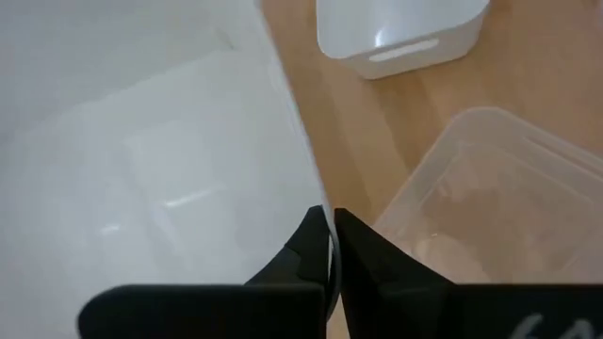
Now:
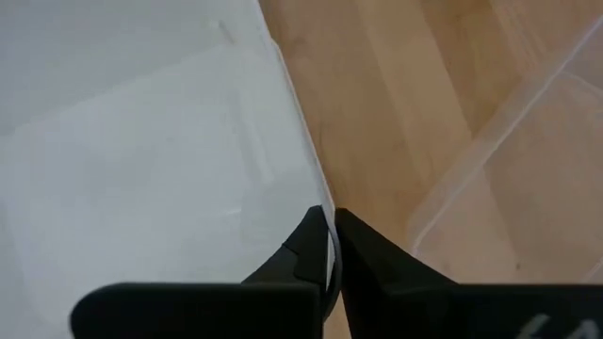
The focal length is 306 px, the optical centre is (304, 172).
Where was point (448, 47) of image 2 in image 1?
[399, 133]
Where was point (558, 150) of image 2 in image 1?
[489, 211]
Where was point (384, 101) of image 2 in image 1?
[356, 175]
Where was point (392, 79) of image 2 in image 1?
[360, 159]
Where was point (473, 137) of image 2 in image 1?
[420, 202]
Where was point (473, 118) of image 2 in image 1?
[420, 186]
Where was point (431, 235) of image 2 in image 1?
hidden
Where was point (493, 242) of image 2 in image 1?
hidden
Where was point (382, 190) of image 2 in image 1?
hidden
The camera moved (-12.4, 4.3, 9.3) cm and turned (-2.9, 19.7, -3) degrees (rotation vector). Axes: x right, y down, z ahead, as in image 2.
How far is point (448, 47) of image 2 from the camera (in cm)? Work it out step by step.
In image 1: (399, 133)
Lens distortion: small
Corrected for the turn = (399, 133) rotated by (2.9, -19.7, 3) degrees = (293, 121)
Shift in x = 293 - 448 = -155 px
Pixels from centre = 293 - 304 = -11 px
Depth = (focal length * move right - pixels from centre * move ahead) / shift = (306 * (-12.4) - (-11) * 9.3) / (-155) = (-3794.4 - (-102.3)) / (-155) = -3692.1 / (-155) = 23.8 cm
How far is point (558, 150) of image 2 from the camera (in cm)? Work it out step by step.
In image 1: (489, 211)
Lens distortion: small
Corrected for the turn = (489, 211) rotated by (2.9, -19.7, 3) degrees = (364, 197)
Shift in x = 364 - 558 = -194 px
Pixels from centre = 364 - 304 = 60 px
Depth = (focal length * move right - pixels from centre * move ahead) / shift = (306 * (-12.4) - 60 * 9.3) / (-194) = (-3794.4 - 558) / (-194) = -4352.4 / (-194) = 22.4 cm
